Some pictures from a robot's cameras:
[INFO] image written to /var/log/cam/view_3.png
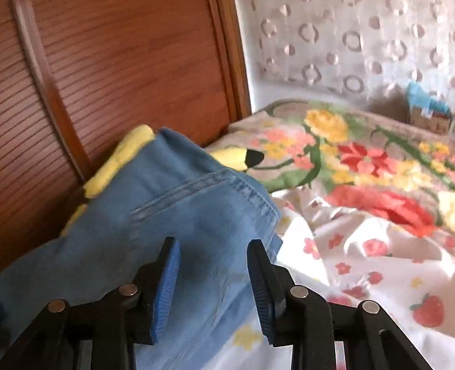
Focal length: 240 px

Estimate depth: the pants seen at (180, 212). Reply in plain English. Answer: 0.159 meters from the camera.
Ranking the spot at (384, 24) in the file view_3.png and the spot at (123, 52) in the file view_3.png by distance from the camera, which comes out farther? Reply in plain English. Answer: The spot at (384, 24) in the file view_3.png is further.
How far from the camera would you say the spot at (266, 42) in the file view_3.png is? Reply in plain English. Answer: Approximately 1.623 meters.
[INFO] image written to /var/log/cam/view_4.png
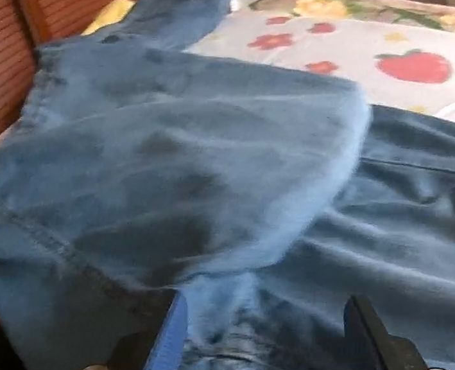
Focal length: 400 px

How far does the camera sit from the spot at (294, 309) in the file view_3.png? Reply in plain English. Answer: I'd say 0.074 meters.
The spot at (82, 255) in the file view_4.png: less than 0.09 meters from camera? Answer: no
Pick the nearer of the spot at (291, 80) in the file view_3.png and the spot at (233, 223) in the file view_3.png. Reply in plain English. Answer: The closer one is the spot at (233, 223) in the file view_3.png.
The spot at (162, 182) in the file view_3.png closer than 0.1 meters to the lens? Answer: no
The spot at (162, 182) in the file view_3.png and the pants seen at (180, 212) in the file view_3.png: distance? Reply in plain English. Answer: Straight line: 0.030 meters.
